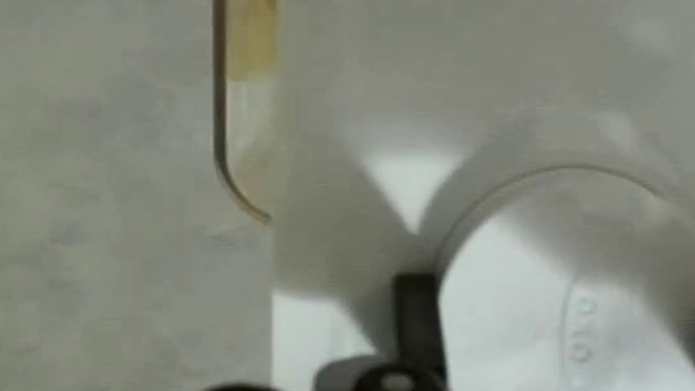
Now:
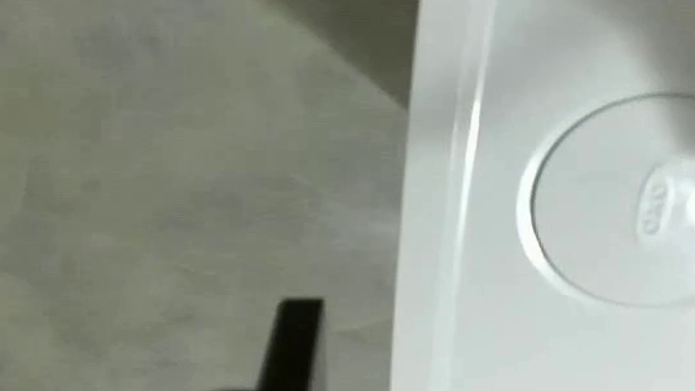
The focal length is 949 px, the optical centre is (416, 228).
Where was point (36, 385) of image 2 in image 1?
out of view
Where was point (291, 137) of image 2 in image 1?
[144, 39]
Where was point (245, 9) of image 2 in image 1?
out of view
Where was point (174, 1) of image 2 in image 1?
out of view
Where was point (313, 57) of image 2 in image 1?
out of view
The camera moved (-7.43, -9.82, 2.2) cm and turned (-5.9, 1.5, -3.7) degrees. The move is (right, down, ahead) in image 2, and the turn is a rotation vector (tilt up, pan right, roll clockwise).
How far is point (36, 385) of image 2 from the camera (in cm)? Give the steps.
Match in image 1: out of view, so can't triangulate
Estimated depth: about 46.9 cm
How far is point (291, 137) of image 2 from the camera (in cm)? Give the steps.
Match in image 1: (144, 39)
Lens distortion: small
Corrected for the turn = (144, 39) rotated by (5.9, -1.5, 3.7) degrees = (125, -86)
Disparity in y = -86 - 137 = -223 px
Pixels from centre = -86 - 228 = -314 px
Depth = (focal length * move down - pixels from centre * move ahead) / disparity = (949 * (-9.82) - (-314) * 2.2) / (-223) = (-9319.18 - (-690.8)) / (-223) = -8628.38 / (-223) = 38.7 cm
